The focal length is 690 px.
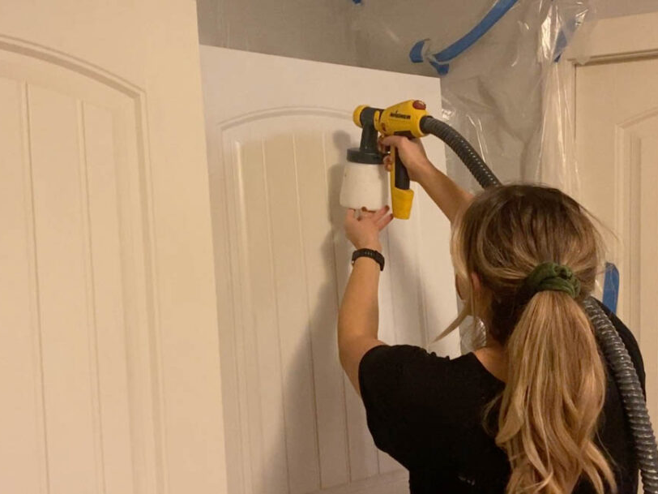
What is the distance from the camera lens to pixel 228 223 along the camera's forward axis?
44.4 inches

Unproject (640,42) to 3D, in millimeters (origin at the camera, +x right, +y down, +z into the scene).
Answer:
(695, -455, 1531)

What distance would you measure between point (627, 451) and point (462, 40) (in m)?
1.05

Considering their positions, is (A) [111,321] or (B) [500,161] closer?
(A) [111,321]

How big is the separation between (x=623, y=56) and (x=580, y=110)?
155mm

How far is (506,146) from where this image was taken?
5.48 ft

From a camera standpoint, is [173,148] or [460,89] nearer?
[173,148]

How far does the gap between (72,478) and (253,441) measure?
387mm

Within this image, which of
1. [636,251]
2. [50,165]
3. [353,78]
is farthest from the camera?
[636,251]

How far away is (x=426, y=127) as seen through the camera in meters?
1.16

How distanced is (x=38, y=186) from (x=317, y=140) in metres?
0.57

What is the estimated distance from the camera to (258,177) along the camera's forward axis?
1.17m

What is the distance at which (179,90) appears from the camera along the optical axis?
88 cm

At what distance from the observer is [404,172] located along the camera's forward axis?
1211 mm

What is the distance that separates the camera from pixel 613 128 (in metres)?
1.64

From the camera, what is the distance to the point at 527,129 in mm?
1626

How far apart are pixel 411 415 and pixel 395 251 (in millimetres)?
515

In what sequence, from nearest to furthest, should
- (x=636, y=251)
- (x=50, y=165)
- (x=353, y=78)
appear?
(x=50, y=165) < (x=353, y=78) < (x=636, y=251)

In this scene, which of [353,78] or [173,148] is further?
[353,78]

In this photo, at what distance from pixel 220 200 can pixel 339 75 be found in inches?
14.0

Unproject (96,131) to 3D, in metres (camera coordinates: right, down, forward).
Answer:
(-0.28, -0.14, 0.83)

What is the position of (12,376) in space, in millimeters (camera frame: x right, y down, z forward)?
(-347, 142, 763)

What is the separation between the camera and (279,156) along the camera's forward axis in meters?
1.19
